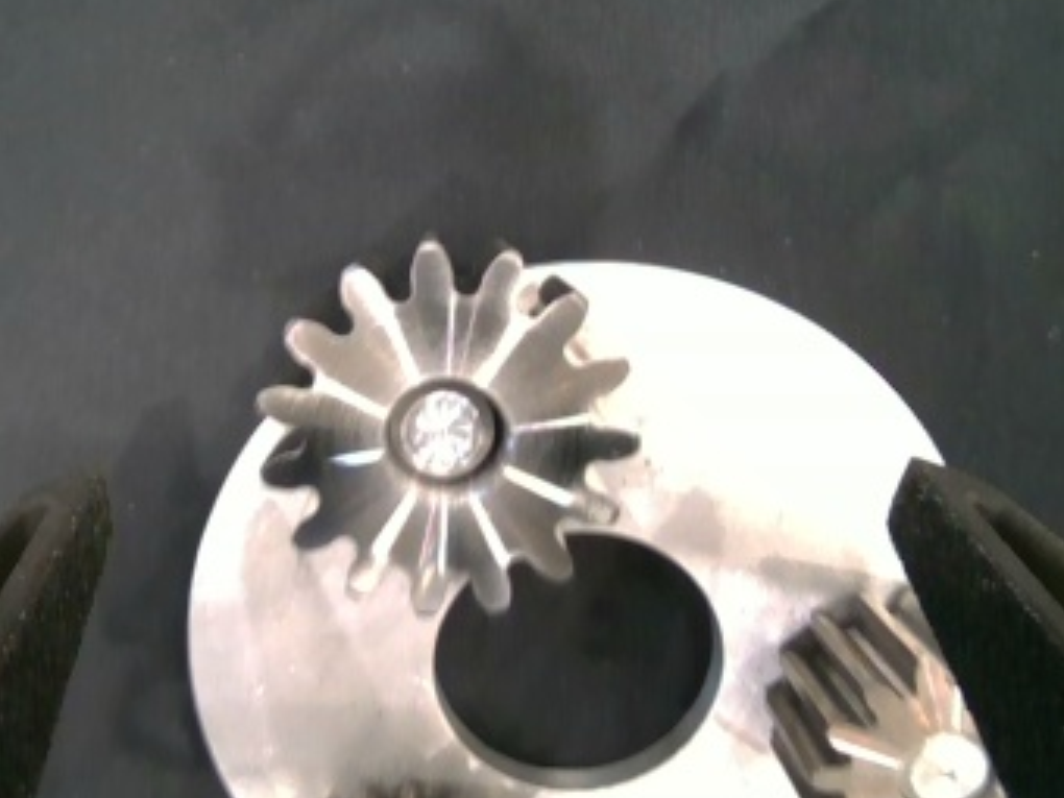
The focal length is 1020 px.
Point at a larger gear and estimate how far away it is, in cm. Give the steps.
Location: (445, 442)
Edges: (312, 322), (569, 522)
Size in the image = √((569 − 312)² + (522 − 322)²) = 326 px
Actual size ≈ 4.3 cm
Depth = focal length × actual size ÷ size in the image = 1020 × 4.3 ÷ 326 = 13.5 cm
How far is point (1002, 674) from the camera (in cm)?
10.2
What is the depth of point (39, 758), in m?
0.11
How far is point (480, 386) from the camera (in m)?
0.13
